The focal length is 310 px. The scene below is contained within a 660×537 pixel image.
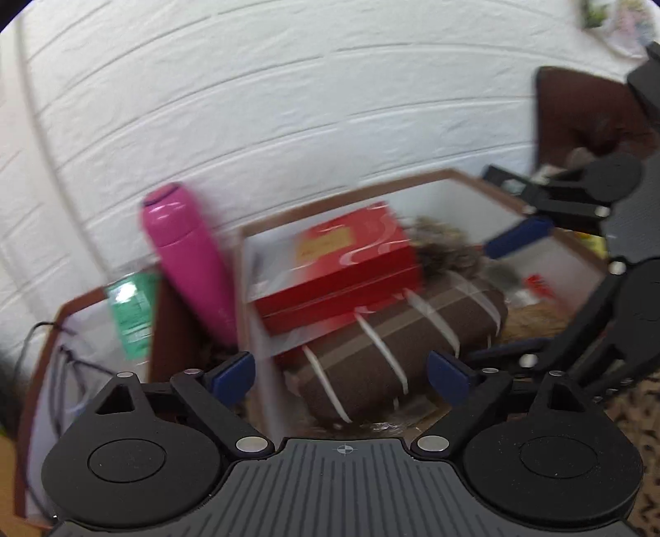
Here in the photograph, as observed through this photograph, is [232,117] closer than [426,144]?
Yes

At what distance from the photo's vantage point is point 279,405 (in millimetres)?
195

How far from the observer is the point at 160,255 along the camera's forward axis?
0.27 metres

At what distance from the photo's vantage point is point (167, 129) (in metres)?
0.25

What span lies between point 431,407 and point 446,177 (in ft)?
0.92

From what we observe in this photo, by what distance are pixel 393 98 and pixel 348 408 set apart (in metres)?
0.32

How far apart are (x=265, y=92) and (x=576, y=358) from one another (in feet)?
1.08

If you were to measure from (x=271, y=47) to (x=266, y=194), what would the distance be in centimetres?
16.5

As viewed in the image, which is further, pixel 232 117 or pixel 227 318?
pixel 227 318

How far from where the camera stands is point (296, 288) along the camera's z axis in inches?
9.57

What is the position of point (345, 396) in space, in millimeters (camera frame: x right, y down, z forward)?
(2, 70, 178)

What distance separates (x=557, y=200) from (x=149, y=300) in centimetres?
34.4

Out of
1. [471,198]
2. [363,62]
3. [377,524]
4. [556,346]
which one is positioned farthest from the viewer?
[471,198]

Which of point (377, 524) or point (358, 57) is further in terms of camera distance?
point (358, 57)

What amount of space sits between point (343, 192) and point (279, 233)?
0.08 metres

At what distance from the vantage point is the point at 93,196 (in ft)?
0.83

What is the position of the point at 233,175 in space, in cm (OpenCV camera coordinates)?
(-11.7, -11.2, 30.5)

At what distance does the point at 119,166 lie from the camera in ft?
0.82

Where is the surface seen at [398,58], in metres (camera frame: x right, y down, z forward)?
(0.064, -0.251, 0.281)

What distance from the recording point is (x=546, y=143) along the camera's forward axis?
390 mm

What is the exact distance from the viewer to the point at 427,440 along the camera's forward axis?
0.06m

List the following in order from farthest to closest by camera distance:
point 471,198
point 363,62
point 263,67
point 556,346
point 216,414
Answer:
point 471,198
point 363,62
point 263,67
point 556,346
point 216,414

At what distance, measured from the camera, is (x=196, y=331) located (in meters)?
0.32
